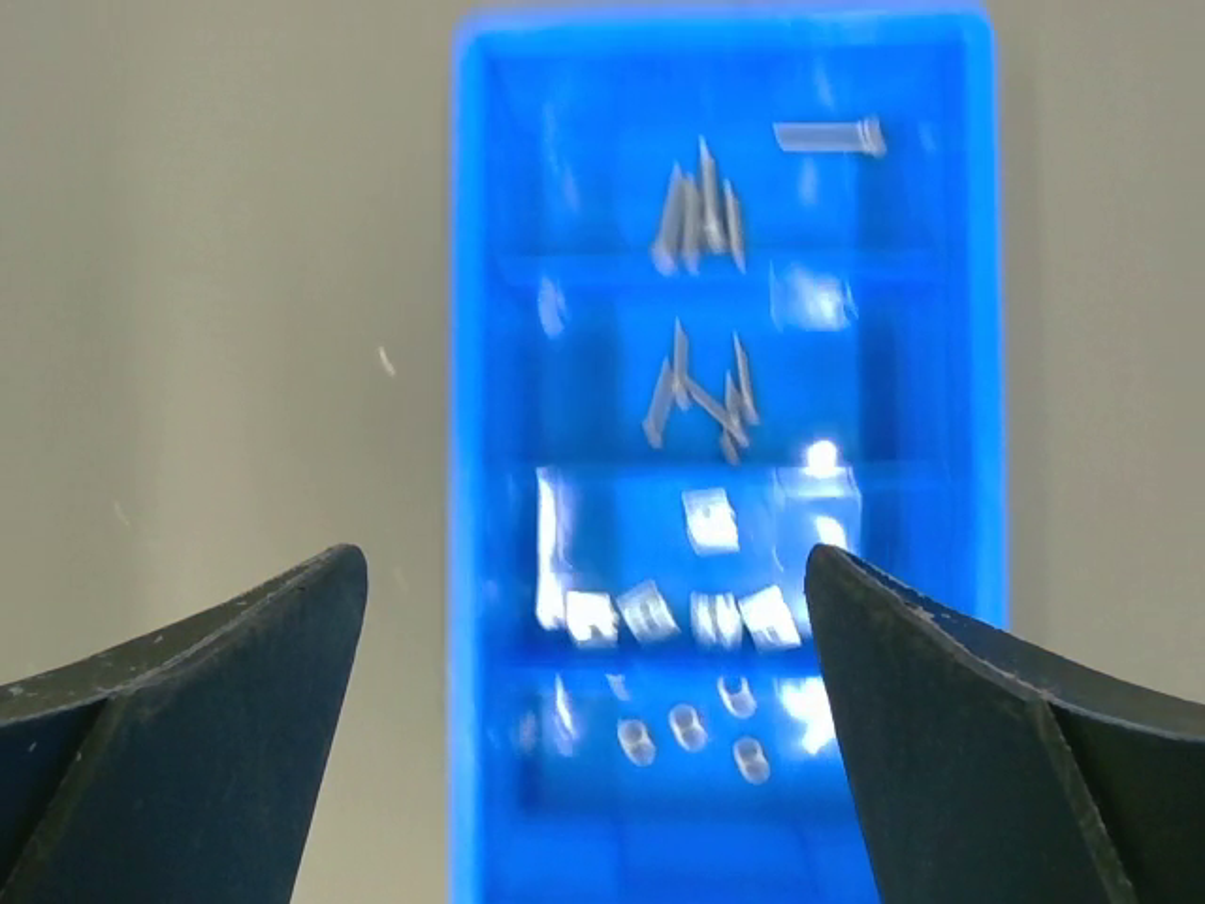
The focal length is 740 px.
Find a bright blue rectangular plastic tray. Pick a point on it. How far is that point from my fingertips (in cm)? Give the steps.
Where the fingertips would meet: pixel (583, 558), depth ≈ 14.9 cm
Bright blue rectangular plastic tray: pixel (642, 748), depth ≈ 34.7 cm
Forward = object depth − fingertip depth = 34.7 − 14.9 = 19.8 cm
Right of the fingertips ≈ 2.3 cm
Down from the fingertips ≈ 11.7 cm
Total distance = √(forward² + right² + down²) = √(19.8² + 2.3² + 11.7²) = 23.1 cm
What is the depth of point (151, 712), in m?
0.076
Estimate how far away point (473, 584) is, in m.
0.273
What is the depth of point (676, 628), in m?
0.346
